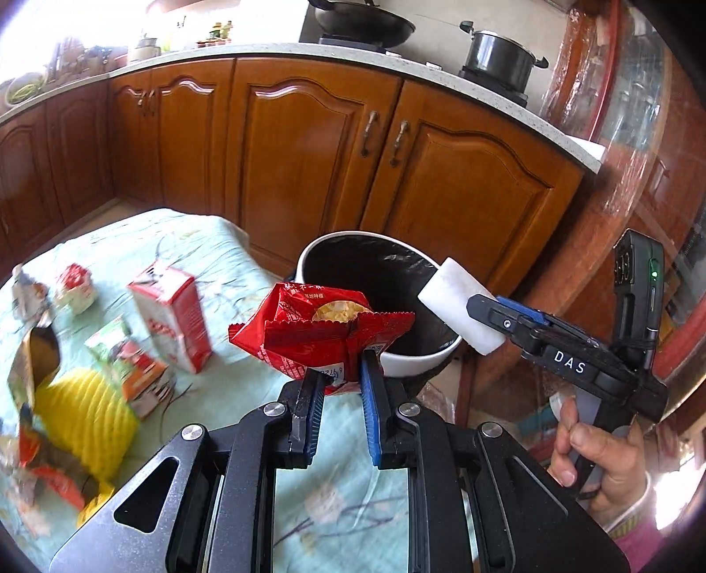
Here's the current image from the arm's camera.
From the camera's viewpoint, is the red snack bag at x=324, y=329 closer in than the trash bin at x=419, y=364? Yes.
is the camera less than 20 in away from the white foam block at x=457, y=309 Yes.
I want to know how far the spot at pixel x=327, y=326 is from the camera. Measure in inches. ~3.7 in.
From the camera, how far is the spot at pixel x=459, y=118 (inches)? ~17.4 in.
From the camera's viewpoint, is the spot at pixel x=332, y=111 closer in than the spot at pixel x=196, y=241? No.
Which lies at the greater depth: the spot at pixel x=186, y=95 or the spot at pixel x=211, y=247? The spot at pixel x=186, y=95.
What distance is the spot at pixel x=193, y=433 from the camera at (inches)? ~2.4 in.
